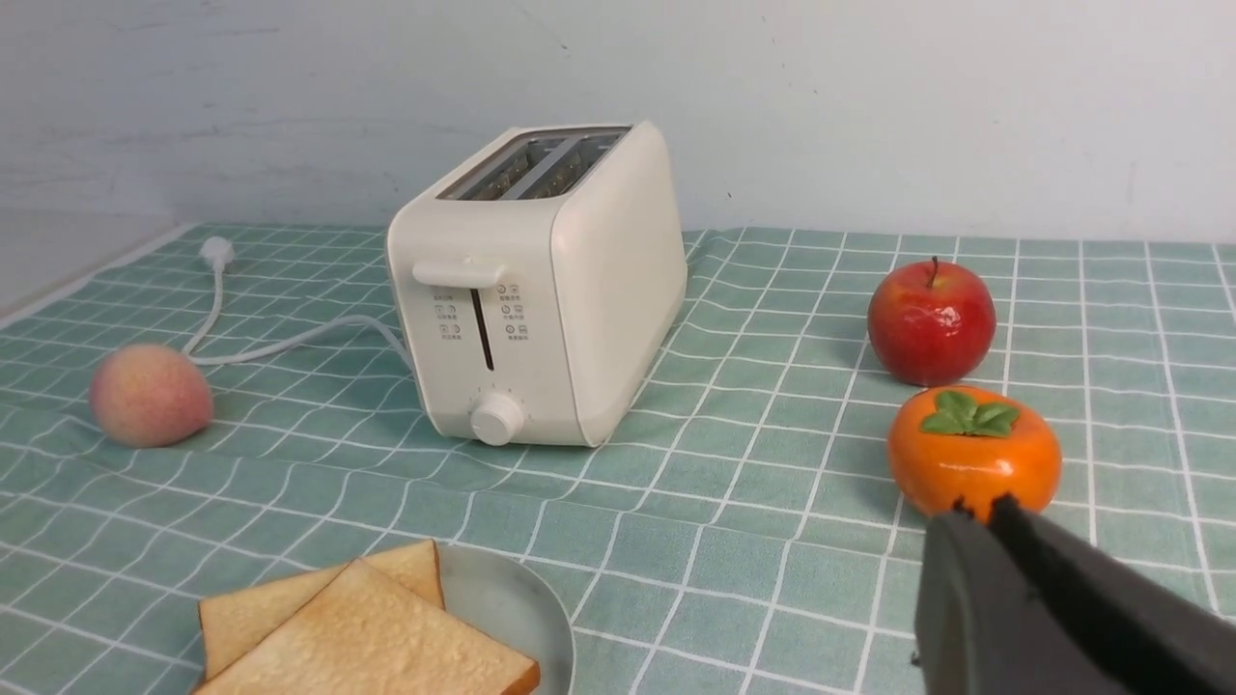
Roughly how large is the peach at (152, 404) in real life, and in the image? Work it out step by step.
Physical size ≈ 7.8 cm
Endpoints: (122, 347), (174, 443)
Size in pixels = √((174 - 122)² + (443 - 347)²) = 109 px
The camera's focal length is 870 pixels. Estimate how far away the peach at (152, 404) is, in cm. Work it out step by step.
Depth = focal length × physical size / size in pixels = 870 × 7.8 / 109 = 62.3 cm
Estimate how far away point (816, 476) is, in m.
0.527
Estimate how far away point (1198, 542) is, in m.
0.442
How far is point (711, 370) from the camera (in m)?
0.652
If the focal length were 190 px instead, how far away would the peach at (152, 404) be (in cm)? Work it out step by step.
Depth = focal length × physical size / size in pixels = 190 × 7.8 / 109 = 13.6 cm
